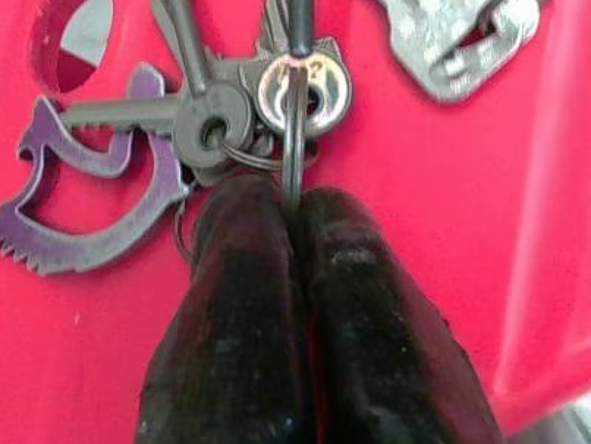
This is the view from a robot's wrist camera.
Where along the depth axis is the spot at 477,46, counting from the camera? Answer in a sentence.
From where the picture was taken, the spot at 477,46 is about 10.3 cm away.
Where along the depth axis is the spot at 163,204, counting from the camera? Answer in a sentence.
From where the picture was taken, the spot at 163,204 is about 12.2 cm away.
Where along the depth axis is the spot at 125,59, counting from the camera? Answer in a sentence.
From where the picture was taken, the spot at 125,59 is about 13.8 cm away.
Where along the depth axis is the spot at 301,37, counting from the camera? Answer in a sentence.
From where the picture was taken, the spot at 301,37 is about 11.0 cm away.
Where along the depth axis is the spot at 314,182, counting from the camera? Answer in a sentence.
From where the picture was taken, the spot at 314,182 is about 11.6 cm away.
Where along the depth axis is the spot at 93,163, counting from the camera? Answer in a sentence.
From where the picture was taken, the spot at 93,163 is about 13.3 cm away.
